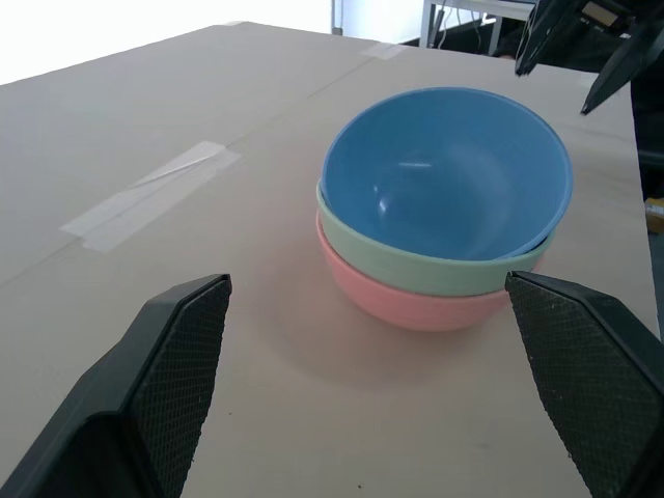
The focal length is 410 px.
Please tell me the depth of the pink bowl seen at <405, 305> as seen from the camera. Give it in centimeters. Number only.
20.4
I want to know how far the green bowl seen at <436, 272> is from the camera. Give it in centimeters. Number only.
18.3
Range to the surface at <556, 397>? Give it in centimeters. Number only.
8.3
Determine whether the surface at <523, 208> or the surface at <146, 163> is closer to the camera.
surface at <523, 208>
